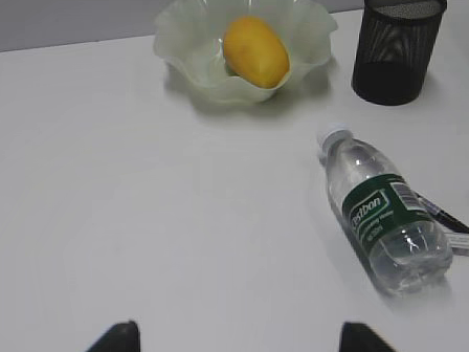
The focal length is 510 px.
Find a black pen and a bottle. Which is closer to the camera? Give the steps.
Black pen: pixel (462, 228), depth ~ 44.8 cm
Bottle: pixel (406, 247), depth ~ 38.1 cm
Compare the depths: 38.1 < 44.8
Closer to the camera: bottle
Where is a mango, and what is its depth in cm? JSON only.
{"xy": [254, 53], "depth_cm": 56.1}
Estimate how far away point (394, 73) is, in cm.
54.4
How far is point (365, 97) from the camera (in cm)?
57.9
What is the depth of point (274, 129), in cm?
55.1
